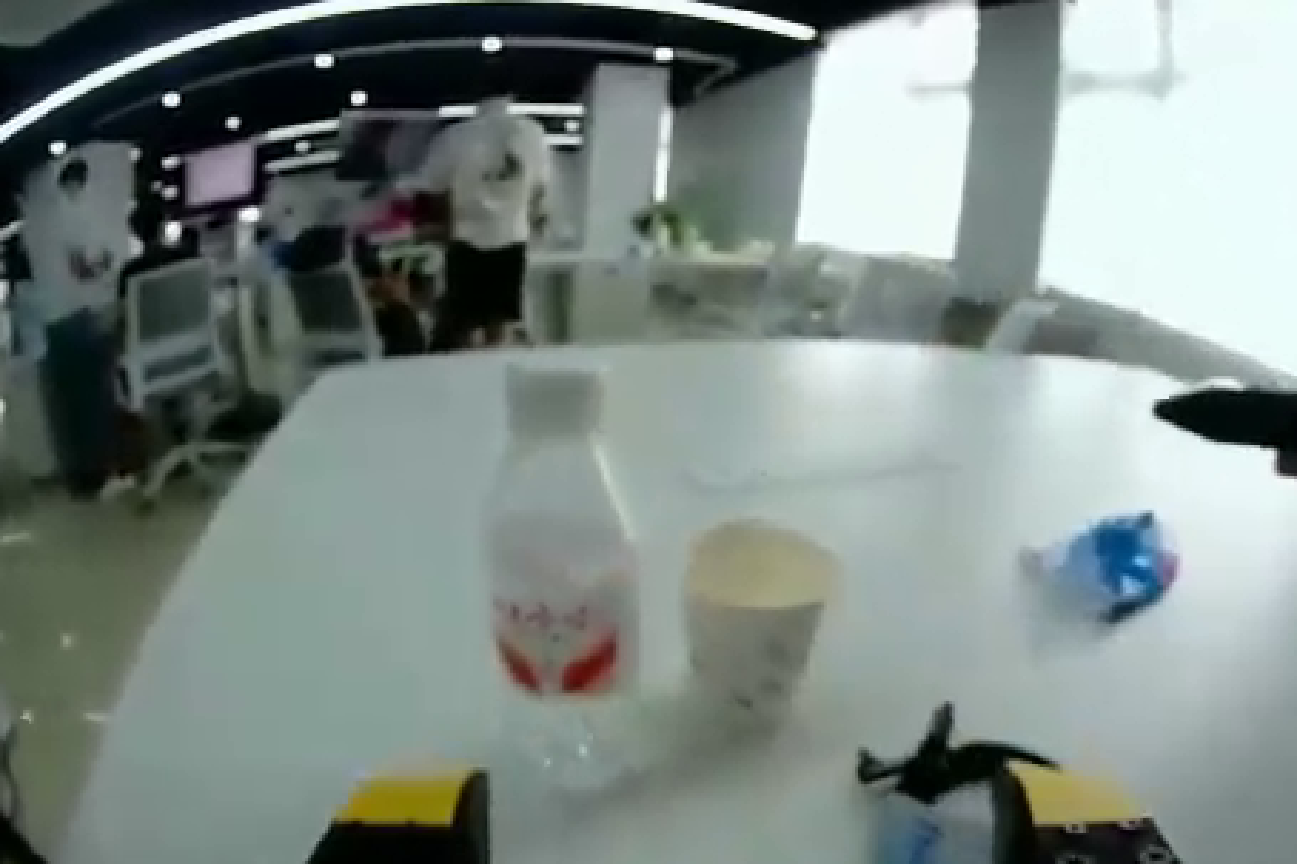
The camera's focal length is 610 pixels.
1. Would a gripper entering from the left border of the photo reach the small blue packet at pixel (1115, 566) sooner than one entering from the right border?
No.
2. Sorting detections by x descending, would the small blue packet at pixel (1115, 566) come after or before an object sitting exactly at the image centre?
Before.
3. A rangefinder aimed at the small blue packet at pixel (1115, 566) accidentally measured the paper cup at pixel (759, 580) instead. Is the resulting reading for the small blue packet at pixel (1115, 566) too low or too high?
Too low.
